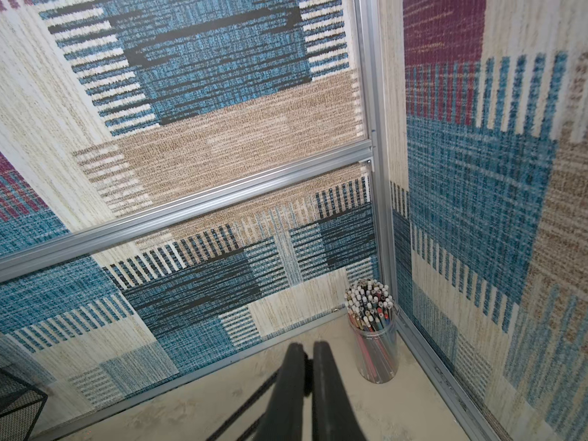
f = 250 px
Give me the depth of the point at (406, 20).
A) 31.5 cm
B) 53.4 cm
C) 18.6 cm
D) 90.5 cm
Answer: A
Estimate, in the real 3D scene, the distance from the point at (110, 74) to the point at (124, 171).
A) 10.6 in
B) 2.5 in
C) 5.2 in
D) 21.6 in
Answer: C
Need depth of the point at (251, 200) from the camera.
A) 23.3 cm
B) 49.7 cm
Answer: B
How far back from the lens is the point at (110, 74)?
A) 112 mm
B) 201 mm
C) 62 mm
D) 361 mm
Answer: D
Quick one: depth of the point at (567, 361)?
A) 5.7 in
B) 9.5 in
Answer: B
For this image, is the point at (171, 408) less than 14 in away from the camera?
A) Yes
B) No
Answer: B
